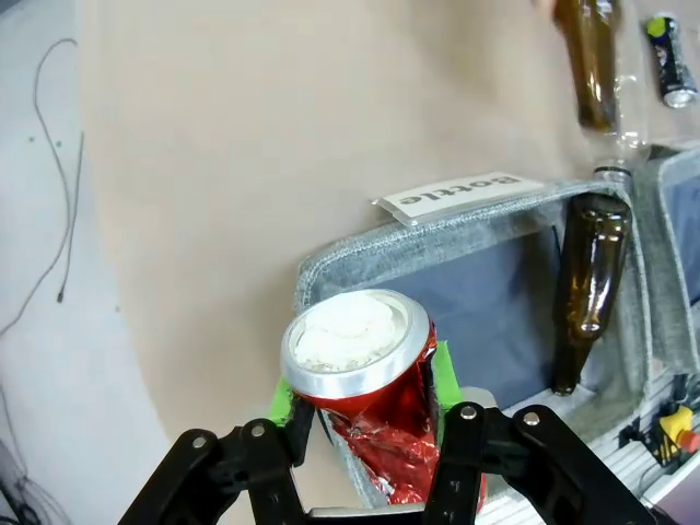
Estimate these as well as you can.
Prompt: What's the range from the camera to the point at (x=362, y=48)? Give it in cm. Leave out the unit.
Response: 31.4

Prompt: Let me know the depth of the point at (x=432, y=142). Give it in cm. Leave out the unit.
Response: 32.7

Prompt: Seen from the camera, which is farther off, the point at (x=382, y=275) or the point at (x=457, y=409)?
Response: point at (x=382, y=275)

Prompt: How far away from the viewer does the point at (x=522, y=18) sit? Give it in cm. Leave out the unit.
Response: 34.0

